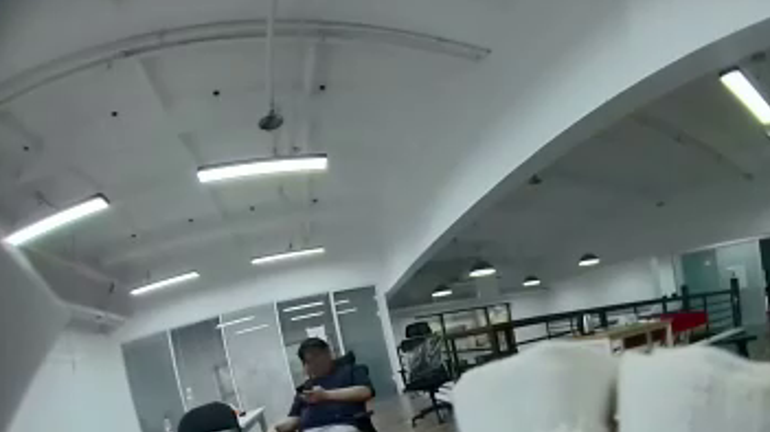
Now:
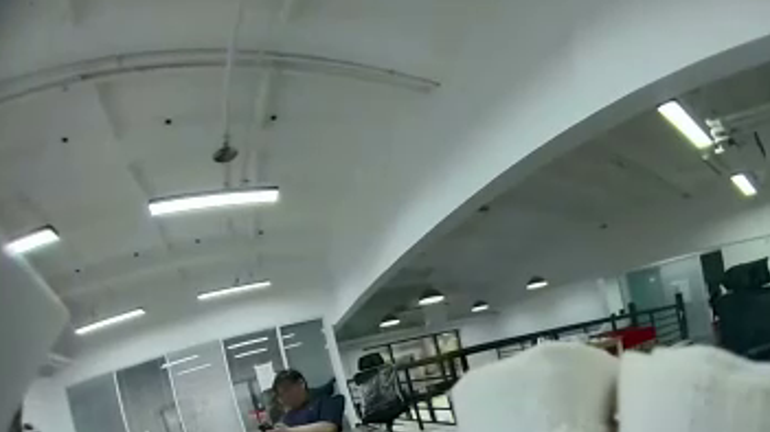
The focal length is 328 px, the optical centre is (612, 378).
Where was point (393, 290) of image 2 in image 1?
[446, 261]
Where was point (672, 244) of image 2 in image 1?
[732, 227]
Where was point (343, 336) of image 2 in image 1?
[395, 304]
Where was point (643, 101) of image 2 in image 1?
[702, 65]
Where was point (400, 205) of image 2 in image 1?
[450, 175]
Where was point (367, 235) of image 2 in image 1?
[418, 206]
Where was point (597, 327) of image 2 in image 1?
[647, 308]
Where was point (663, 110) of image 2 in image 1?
[726, 81]
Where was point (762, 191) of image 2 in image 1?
out of view
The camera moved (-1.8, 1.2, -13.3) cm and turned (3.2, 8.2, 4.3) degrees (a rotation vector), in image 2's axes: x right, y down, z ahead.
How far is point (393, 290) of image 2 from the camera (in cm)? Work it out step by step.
Match in image 1: (446, 261)
Lens distortion: too large to triangulate
Depth by eye ~ 511.9 cm
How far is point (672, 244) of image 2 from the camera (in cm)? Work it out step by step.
Match in image 1: (732, 227)
Lens distortion: too large to triangulate
Depth by eye ~ 536.2 cm
